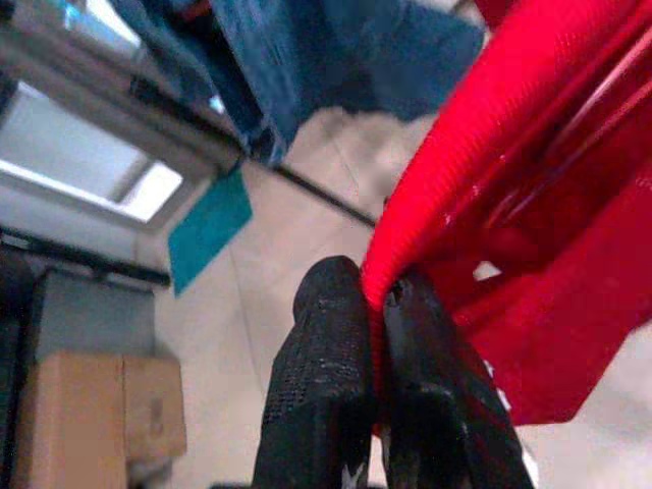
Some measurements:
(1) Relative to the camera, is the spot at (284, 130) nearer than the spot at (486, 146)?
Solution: no
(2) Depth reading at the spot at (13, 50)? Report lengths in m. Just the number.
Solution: 1.046
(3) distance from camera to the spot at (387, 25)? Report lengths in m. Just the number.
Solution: 0.433
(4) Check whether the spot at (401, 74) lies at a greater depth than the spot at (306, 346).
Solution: yes
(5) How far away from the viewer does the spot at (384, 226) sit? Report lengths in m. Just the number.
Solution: 0.077
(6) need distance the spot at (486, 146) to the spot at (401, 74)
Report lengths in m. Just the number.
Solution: 0.497
